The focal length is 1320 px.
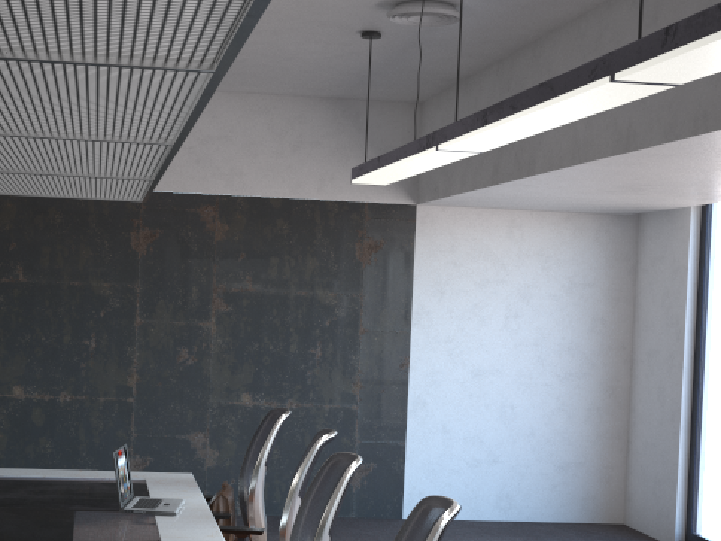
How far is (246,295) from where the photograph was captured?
412 inches

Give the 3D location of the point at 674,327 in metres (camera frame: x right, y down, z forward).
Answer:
(2.38, 0.44, 10.34)

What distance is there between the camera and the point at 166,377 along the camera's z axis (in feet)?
33.9

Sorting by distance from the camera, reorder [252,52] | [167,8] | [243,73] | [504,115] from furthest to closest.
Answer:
[243,73] > [252,52] > [504,115] > [167,8]

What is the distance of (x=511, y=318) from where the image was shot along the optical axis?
10902 millimetres

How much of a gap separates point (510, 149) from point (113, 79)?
532 cm

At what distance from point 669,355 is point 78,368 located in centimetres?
458

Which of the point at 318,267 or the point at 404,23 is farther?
the point at 318,267

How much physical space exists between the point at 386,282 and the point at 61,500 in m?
4.86

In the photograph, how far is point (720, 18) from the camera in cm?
331

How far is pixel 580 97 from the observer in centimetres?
430

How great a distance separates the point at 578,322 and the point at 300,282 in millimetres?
2332

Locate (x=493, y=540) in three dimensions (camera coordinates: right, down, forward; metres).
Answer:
(0.99, 2.02, 9.97)

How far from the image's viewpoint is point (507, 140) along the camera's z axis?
550 centimetres

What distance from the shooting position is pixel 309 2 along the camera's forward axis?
714cm

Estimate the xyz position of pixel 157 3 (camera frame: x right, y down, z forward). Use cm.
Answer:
(-38, -49, 243)

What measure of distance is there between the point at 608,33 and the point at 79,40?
454cm

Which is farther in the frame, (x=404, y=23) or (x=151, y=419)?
(x=151, y=419)

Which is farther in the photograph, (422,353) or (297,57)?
(422,353)

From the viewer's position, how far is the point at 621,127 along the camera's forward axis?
6.67 meters

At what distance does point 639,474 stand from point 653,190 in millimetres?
3099

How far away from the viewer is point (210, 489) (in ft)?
34.1

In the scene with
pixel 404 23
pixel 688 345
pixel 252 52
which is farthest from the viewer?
pixel 688 345
